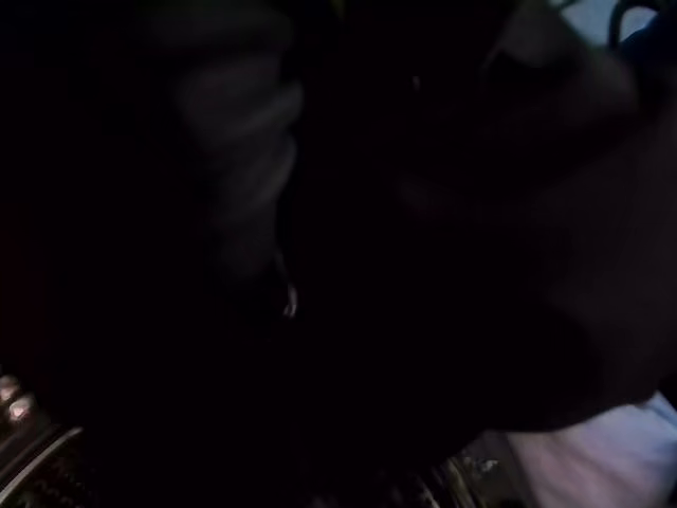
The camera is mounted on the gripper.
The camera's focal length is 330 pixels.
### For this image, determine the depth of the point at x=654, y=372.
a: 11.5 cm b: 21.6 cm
a: 11.5 cm

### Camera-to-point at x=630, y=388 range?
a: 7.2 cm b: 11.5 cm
b: 11.5 cm

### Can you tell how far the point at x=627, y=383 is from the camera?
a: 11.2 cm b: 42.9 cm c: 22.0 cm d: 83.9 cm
a: 11.2 cm

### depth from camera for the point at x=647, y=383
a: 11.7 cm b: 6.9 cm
a: 11.7 cm

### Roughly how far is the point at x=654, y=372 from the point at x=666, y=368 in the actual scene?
0.7 cm

